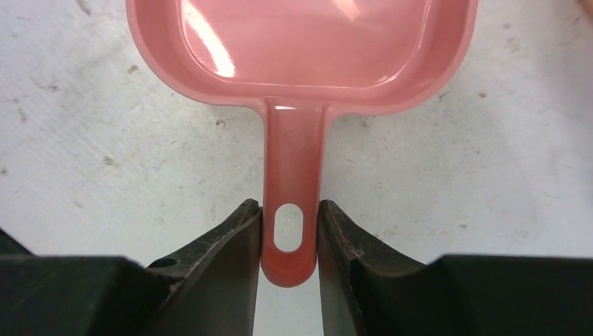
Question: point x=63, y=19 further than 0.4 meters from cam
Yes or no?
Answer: no

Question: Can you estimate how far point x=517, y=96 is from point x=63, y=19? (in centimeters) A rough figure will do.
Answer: Close to 30 centimeters.

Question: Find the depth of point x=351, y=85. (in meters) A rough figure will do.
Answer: Maybe 0.15 meters.

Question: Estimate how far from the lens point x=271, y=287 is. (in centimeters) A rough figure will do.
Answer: Close to 25 centimeters.

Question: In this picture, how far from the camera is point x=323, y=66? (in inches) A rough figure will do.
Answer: Maybe 6 inches.

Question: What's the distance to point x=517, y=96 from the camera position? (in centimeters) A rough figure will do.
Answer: Maybe 22 centimeters.

